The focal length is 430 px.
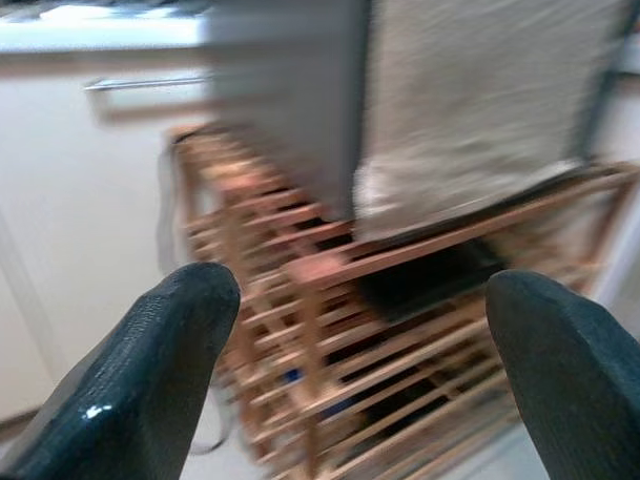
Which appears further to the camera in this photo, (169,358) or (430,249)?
(430,249)

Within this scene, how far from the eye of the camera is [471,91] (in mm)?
397

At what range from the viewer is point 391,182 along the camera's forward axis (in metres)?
0.409

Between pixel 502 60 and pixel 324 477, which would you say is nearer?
pixel 502 60

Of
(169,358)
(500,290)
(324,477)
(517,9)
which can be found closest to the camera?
(169,358)

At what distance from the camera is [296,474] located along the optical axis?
25.60 inches

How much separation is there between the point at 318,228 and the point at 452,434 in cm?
57.4

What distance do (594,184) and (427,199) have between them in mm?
297

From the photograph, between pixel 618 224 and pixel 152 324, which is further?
pixel 618 224

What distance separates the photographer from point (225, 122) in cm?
79.0

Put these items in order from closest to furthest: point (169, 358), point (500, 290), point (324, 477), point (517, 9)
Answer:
point (169, 358) < point (500, 290) < point (517, 9) < point (324, 477)

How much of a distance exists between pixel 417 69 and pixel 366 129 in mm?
66

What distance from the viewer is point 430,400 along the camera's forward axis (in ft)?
2.373

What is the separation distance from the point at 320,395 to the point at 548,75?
433 millimetres

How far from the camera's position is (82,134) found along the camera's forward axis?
0.703m

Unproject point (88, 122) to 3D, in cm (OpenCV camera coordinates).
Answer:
(-37.9, -19.3, 70.0)

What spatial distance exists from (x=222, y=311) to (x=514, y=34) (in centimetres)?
41.1

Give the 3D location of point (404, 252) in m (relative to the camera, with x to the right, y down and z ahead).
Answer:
(0.087, 0.013, 0.445)

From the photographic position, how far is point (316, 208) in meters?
0.511

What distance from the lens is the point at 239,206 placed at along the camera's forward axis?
1.912 feet

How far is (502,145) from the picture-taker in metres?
0.449

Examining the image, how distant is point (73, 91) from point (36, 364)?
0.542 metres

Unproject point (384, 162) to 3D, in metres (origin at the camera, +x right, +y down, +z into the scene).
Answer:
(0.059, -0.072, 0.397)
